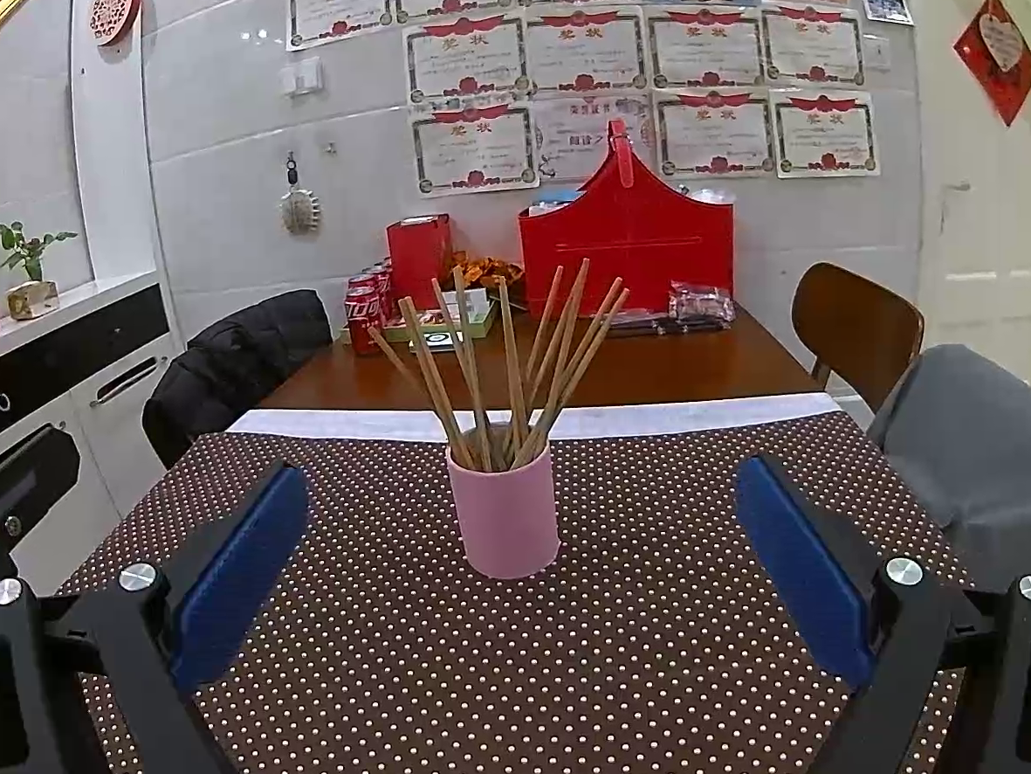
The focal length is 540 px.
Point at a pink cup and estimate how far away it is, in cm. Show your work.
Position in the image: (507, 513)
Opposite edges: (457, 517), (555, 506)
Size in the image = sqrt((555 - 457)^2 + (517 - 506)^2) = 99 px
Actual size ≈ 7.6 cm
Depth = focal length * actual size / size in the image = 540 * 7.6 / 99 = 41.5 cm
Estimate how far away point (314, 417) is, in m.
0.70
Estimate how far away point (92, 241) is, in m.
1.32
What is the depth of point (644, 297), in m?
1.01
